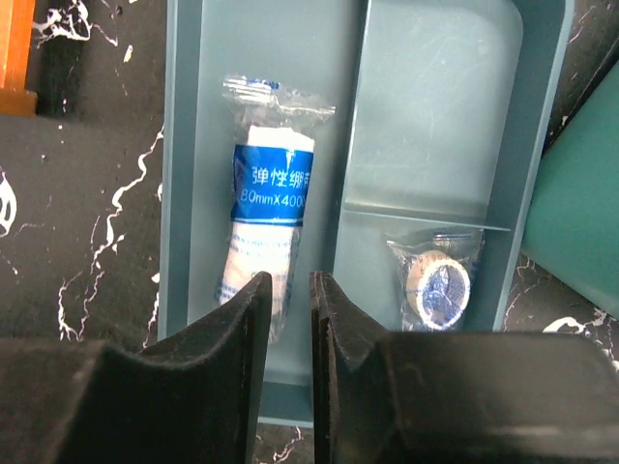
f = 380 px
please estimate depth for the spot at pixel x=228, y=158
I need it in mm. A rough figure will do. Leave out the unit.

184

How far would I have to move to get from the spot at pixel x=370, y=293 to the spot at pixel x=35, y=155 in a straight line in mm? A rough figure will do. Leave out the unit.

182

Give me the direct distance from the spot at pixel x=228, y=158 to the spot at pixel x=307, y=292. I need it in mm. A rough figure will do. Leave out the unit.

78

